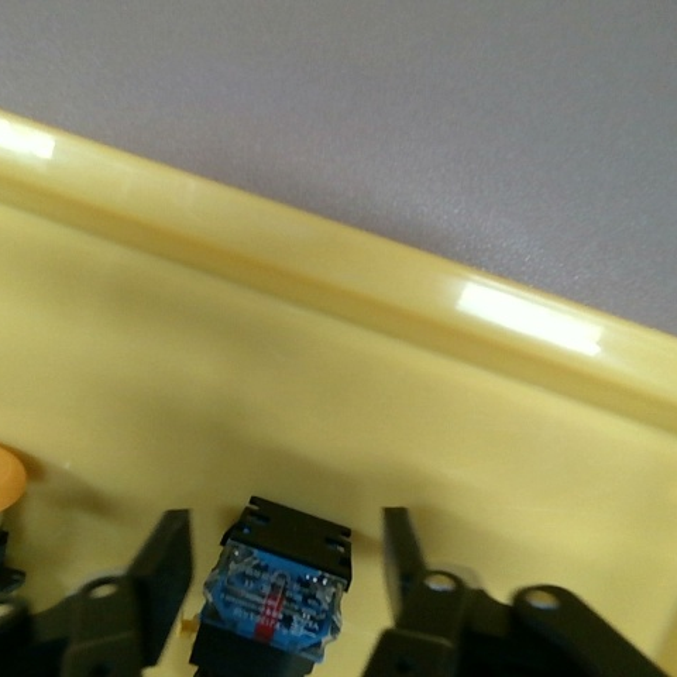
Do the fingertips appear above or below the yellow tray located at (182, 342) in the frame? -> In the frame, the fingertips are below the yellow tray located at (182, 342).
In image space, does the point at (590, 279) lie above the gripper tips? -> Yes.
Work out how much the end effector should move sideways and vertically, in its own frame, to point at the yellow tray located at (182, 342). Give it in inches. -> Aligning the claw with the yellow tray located at (182, 342) in the gripper's frame takes 1.2 in to the left and 2.3 in up.
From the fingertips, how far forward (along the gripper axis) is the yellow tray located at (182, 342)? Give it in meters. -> The yellow tray located at (182, 342): 0.005 m.
